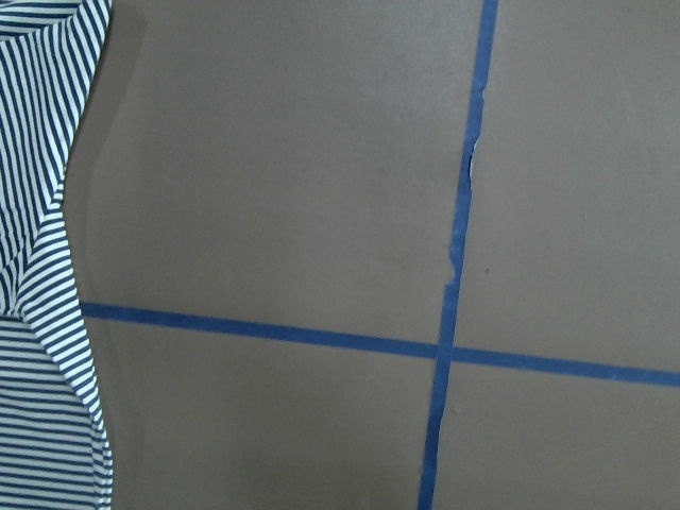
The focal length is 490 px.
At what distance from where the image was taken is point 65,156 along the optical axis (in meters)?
0.307

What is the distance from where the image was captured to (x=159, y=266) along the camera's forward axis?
0.316 m

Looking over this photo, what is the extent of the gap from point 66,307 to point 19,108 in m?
0.131

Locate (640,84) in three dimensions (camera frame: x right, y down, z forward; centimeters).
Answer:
(19.8, -11.2, 32.5)

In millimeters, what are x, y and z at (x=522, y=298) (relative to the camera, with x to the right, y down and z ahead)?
(118, 29, 322)

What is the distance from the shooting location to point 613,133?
324 mm

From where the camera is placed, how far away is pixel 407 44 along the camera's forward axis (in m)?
0.322

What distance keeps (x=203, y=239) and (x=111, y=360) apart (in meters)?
0.097

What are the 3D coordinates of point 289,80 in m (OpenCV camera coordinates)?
(-0.034, -0.113, 0.320)

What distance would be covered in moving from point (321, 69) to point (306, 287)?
14.2 centimetres

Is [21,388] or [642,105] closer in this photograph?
[21,388]

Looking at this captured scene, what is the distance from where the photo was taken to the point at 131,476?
1.029 feet

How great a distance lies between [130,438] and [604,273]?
32.6 centimetres

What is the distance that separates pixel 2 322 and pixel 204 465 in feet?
0.507

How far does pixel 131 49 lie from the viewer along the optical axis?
0.318 metres

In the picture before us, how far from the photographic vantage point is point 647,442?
323mm

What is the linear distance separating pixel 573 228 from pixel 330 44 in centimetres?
20.0

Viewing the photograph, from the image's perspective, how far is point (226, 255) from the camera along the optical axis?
0.317 m

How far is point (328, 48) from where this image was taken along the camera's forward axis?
1.052 feet
